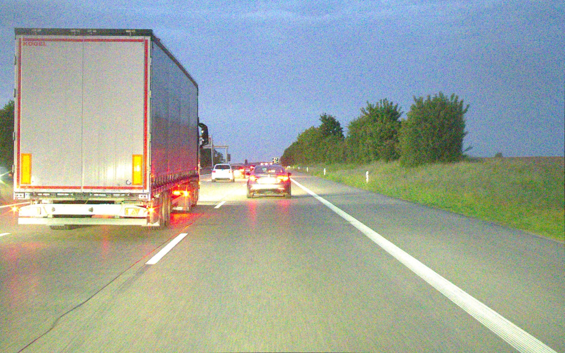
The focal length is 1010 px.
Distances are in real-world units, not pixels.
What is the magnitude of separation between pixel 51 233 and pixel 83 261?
541 centimetres

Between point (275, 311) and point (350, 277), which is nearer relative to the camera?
point (275, 311)

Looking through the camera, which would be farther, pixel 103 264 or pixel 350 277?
pixel 103 264

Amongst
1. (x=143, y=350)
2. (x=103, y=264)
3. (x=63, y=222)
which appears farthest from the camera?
(x=63, y=222)

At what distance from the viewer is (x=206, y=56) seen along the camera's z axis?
17.7 m

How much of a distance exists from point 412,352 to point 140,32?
1066 cm

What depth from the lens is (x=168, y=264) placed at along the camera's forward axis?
14.8 m

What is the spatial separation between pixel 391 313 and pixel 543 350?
2254 mm

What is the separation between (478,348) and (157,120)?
11.2 meters

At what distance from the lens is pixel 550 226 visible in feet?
71.2

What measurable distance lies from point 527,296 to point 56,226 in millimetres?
9106

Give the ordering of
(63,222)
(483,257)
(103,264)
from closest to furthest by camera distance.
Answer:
(103,264), (483,257), (63,222)

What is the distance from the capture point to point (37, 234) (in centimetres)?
2049

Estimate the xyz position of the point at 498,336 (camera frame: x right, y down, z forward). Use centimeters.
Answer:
(191, 142, 882)

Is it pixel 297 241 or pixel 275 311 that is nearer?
pixel 275 311

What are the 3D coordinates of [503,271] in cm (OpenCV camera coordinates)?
(310, 137, 1400)

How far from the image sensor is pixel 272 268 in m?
14.5

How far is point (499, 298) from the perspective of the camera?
11245 mm

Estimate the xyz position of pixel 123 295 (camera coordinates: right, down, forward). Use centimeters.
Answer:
(-176, 136, 1130)

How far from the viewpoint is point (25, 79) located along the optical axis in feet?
57.1

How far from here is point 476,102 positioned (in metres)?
68.5

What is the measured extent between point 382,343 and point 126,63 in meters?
10.2

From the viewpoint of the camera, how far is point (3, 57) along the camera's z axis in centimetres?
1727
